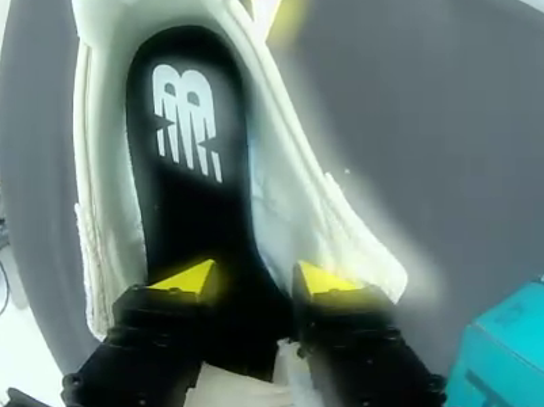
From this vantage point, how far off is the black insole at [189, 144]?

From the viewpoint of this photo, the black insole at [189, 144] is 12.9 centimetres away.

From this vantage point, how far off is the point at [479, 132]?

From the viewpoint of this photo, the point at [479, 132] is 19.2 centimetres away.

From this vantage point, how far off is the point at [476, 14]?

From the viewpoint of this photo, the point at [476, 14] is 17.4 centimetres away.

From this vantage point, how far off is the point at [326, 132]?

From the viewpoint of this photo, the point at [326, 132] is 17.6 centimetres away.

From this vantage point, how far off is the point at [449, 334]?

From the viewpoint of this photo, the point at [449, 334] is 22.5 centimetres away.

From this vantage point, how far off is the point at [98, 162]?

From the viewpoint of this photo, the point at [98, 162] is 9.4 centimetres away.

